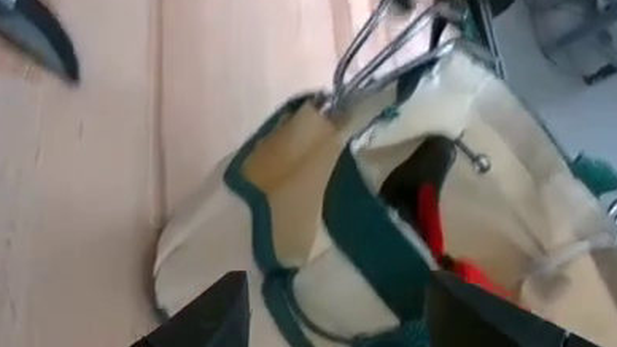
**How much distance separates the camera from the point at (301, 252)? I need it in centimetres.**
The depth is 15.6 cm.

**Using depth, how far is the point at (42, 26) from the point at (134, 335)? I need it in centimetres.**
Roughly 15.4 cm.

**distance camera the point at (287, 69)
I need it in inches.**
14.2 in, roughly.

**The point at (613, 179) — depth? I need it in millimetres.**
The point at (613, 179) sits about 261 mm away.

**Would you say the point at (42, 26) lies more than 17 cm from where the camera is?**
Yes.

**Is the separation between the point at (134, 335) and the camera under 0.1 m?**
No.

